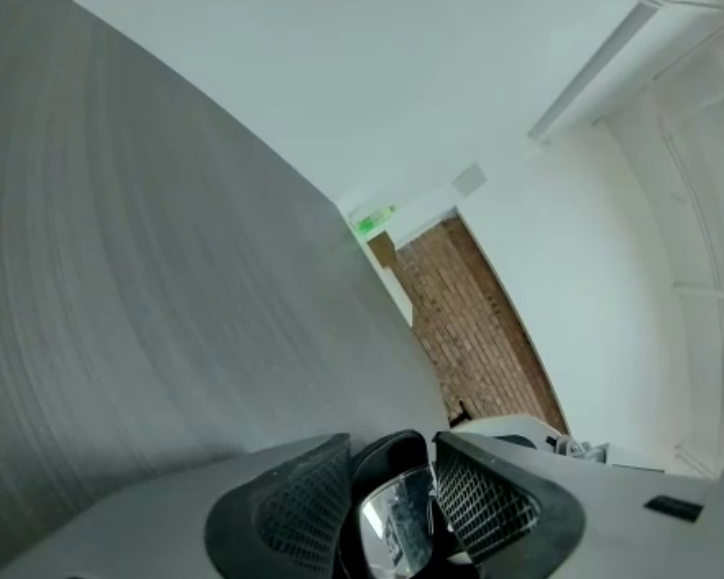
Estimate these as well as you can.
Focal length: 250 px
[INFO] closer: pixel (x=381, y=159) or pixel (x=555, y=425): Pixel (x=381, y=159)
[INFO] pixel (x=496, y=328) camera distance: 6.1 feet
[INFO] deeper of pixel (x=545, y=304) and pixel (x=504, y=422): Pixel (x=545, y=304)
[INFO] pixel (x=527, y=173) or pixel (x=398, y=358) farther away: Pixel (x=527, y=173)
[INFO] pixel (x=527, y=173) to pixel (x=504, y=422) dist: 6.8 feet
